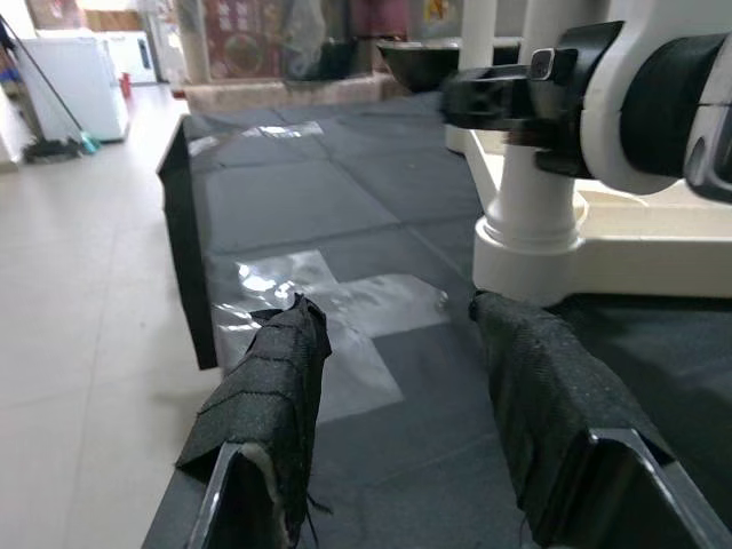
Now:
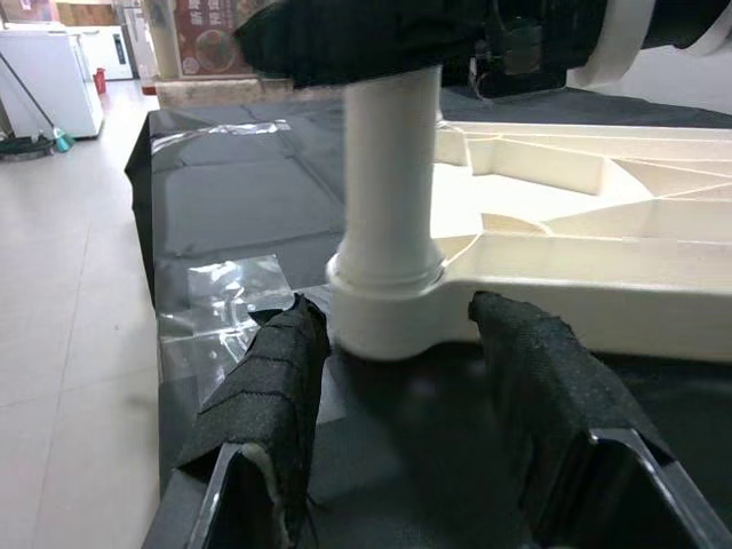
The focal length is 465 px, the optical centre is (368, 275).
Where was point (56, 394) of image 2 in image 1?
[86, 388]
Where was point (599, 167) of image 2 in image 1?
hidden
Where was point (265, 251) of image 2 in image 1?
[309, 247]
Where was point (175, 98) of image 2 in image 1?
[203, 102]
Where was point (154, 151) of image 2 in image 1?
[192, 153]
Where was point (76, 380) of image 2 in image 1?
[105, 375]
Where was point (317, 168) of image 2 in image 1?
[351, 169]
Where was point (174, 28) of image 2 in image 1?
[204, 33]
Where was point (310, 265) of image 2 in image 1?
[354, 261]
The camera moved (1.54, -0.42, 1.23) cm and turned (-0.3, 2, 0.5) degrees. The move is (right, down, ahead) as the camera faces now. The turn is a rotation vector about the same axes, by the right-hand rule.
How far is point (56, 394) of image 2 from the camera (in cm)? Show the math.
In image 1: (86, 388)
Lens distortion: small
Corrected for the turn = (86, 388) rotated by (0.3, -2, -0.5) degrees = (65, 390)
Disparity in x = 65 - 56 = 9 px, too small to triangulate
Estimated depth ~ 115.6 cm
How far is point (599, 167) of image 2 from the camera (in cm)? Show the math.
In image 1: hidden, so can't triangulate
Estimated depth ~ 32.1 cm
